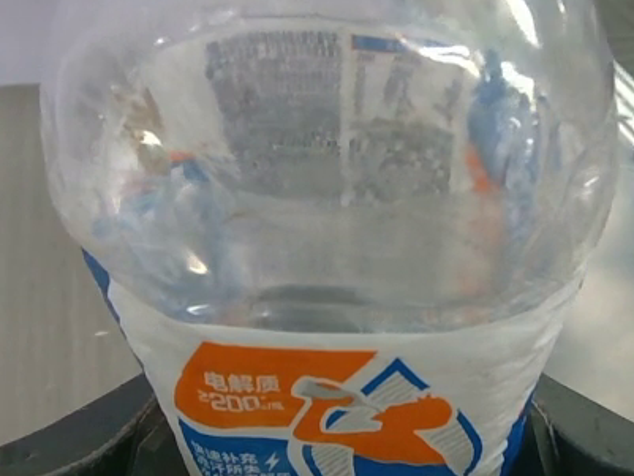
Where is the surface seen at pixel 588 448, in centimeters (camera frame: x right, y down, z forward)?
(3.2, 2.5, 7.1)

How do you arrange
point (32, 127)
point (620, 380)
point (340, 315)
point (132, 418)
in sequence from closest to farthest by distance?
point (340, 315) < point (132, 418) < point (620, 380) < point (32, 127)

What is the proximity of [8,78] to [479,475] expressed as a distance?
77.3 cm

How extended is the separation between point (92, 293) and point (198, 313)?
47.9cm

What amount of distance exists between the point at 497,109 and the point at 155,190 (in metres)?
0.04

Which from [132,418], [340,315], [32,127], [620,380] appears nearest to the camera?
[340,315]

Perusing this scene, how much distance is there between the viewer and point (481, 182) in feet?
0.23

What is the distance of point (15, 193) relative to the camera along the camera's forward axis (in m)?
0.59

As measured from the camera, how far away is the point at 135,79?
0.235 ft

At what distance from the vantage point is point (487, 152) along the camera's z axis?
0.228 feet

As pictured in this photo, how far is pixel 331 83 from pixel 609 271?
22.49 inches

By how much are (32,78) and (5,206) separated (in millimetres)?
226

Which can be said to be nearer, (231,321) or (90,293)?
(231,321)

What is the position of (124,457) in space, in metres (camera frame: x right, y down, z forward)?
(-0.025, 0.029, 0.081)

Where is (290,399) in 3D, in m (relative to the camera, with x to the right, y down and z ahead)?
(-0.003, 0.019, 0.073)

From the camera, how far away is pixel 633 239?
0.60 m

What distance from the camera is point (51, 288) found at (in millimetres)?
515

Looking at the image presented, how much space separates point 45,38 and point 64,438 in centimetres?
72.4

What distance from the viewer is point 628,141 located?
71.4 centimetres

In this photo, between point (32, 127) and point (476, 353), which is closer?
point (476, 353)

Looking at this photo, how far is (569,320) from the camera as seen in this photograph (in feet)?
1.72

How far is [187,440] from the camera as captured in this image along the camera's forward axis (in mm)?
83

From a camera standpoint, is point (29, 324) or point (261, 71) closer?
point (261, 71)
